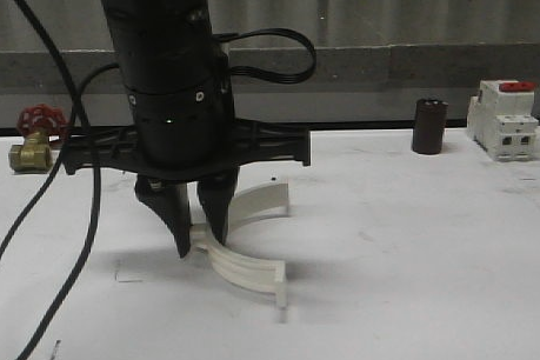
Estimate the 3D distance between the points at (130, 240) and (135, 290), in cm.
6.7
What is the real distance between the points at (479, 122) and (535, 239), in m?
0.190
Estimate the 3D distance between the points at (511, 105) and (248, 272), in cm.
34.7
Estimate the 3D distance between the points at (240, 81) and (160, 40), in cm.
33.1
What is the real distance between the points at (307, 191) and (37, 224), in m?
0.236
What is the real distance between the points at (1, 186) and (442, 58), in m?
0.470
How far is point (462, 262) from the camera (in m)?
0.419
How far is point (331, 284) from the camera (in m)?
0.397
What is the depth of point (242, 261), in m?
0.372
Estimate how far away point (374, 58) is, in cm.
61.5
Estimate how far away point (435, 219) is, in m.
0.478
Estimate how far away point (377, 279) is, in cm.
40.2
